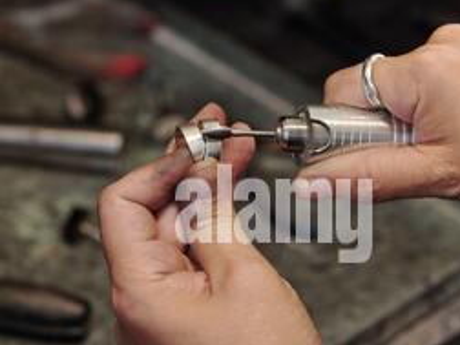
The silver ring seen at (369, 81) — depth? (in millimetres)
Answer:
831mm
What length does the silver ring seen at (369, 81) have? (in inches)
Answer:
1.0in
